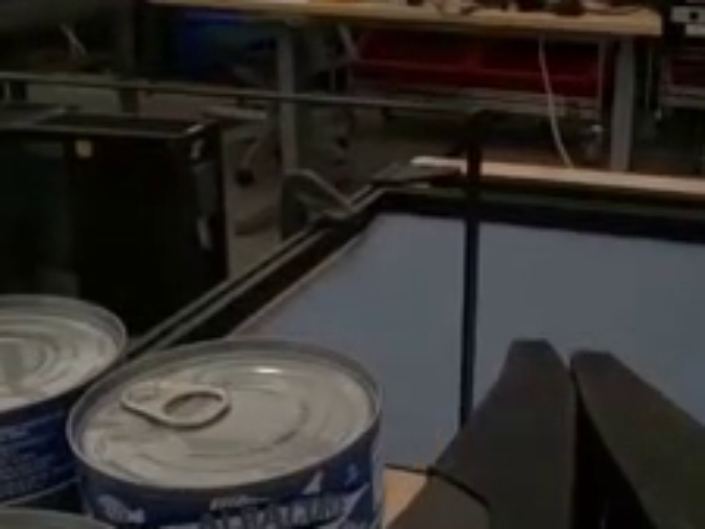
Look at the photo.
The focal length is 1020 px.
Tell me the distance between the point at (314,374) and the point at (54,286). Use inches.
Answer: 98.8 inches
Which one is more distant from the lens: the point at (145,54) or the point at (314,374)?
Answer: the point at (145,54)
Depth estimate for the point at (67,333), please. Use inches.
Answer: 13.8 inches
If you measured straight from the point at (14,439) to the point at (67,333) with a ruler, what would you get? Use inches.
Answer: 2.1 inches
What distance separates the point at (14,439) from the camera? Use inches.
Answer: 12.0 inches
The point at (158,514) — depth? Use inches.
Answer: 10.4 inches
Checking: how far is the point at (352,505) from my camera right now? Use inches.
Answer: 11.0 inches
